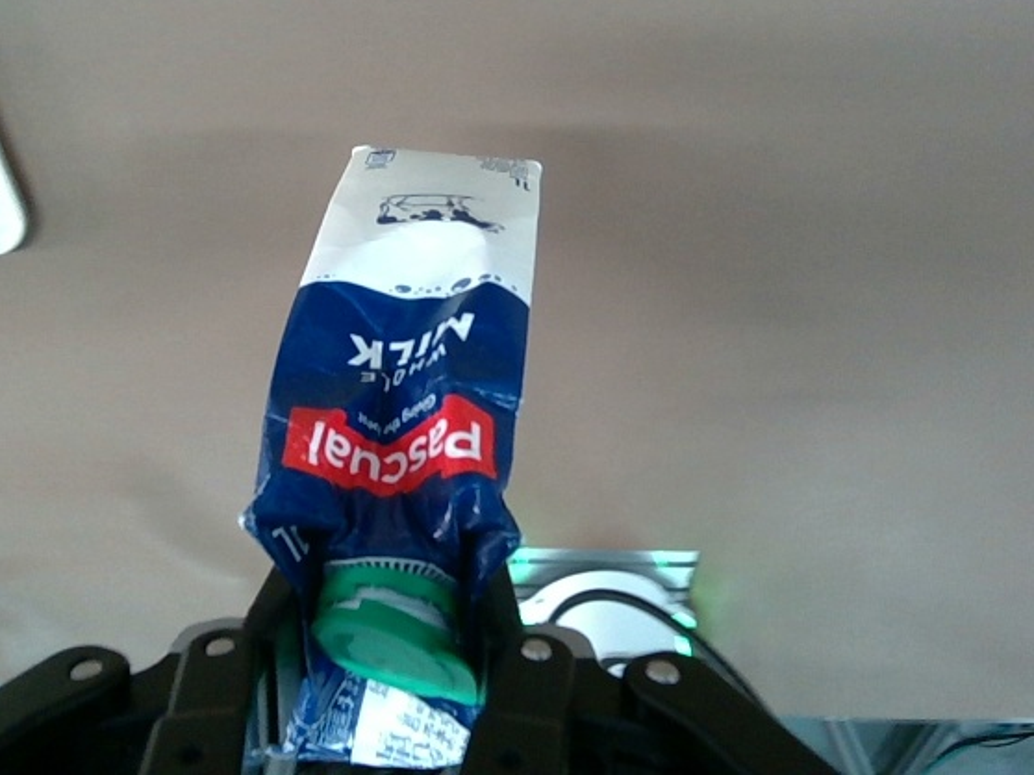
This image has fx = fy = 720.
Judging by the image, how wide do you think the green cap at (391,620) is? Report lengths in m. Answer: about 0.026 metres
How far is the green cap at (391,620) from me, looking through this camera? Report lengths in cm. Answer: about 12.9 centimetres
